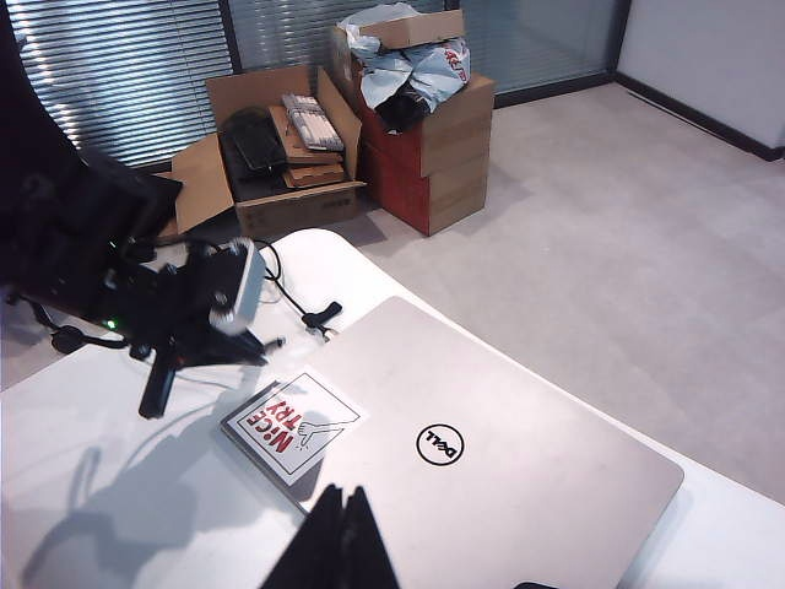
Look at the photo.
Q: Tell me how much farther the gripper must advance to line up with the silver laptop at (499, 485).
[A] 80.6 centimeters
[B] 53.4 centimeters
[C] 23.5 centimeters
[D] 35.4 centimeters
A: [C]
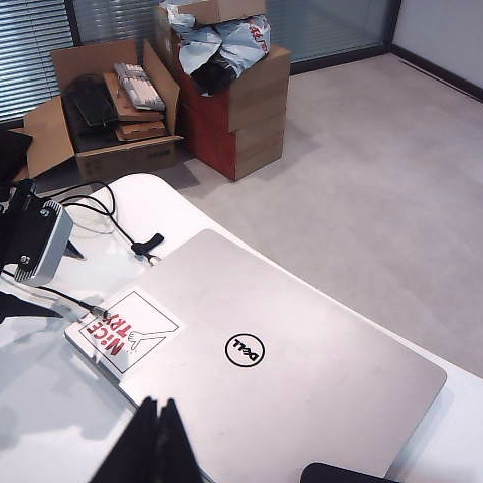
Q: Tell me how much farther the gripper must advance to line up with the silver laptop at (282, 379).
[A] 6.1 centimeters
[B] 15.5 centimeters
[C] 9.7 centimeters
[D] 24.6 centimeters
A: [D]
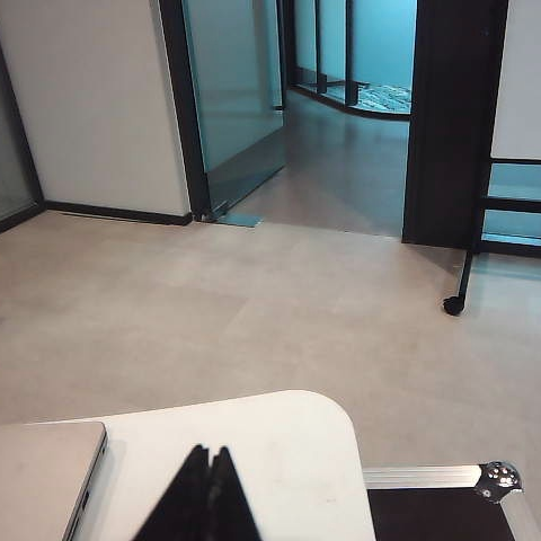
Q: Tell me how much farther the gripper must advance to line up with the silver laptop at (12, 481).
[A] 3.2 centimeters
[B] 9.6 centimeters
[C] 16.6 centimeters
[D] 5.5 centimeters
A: [C]
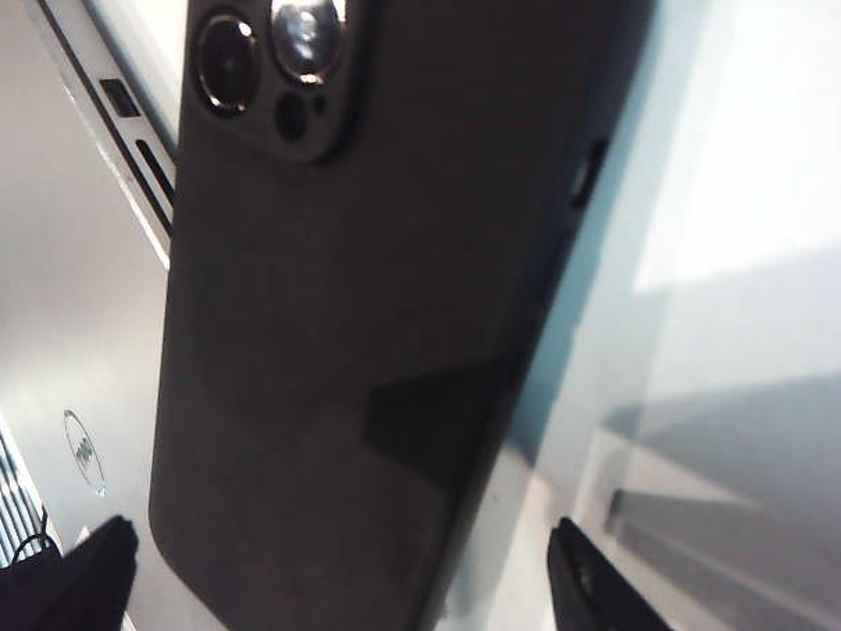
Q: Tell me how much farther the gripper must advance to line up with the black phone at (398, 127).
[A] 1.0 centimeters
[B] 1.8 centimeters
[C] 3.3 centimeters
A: [C]
